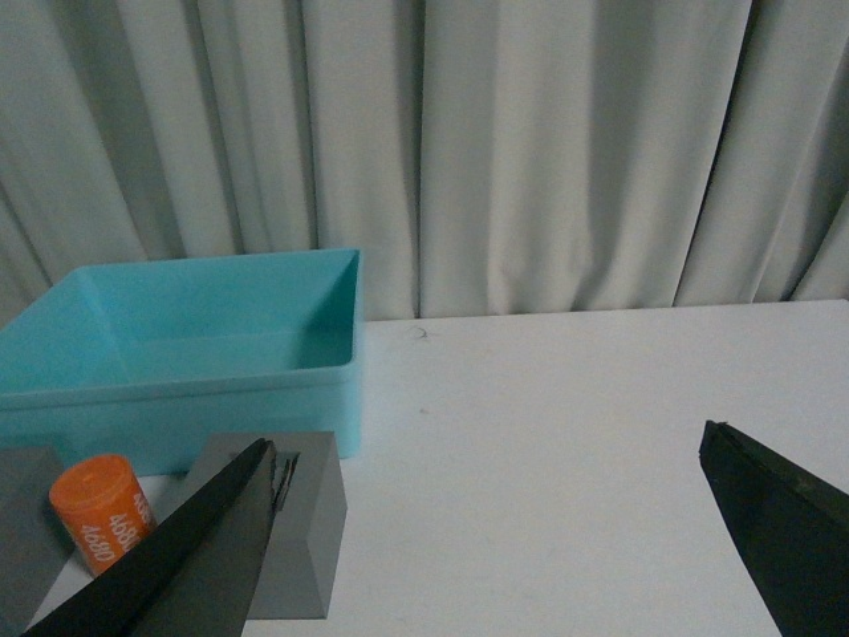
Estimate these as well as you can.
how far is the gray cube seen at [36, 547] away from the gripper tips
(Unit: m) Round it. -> 0.39 m
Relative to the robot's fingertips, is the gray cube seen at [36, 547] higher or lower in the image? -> Lower
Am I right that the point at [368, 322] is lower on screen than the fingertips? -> No
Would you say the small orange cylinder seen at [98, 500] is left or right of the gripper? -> Left
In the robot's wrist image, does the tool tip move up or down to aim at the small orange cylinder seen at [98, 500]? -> Down
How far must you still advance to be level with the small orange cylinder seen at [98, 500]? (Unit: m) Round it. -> 0.15 m
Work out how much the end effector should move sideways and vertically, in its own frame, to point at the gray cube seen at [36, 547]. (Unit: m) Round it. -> 0.27 m to the left / 0.24 m down
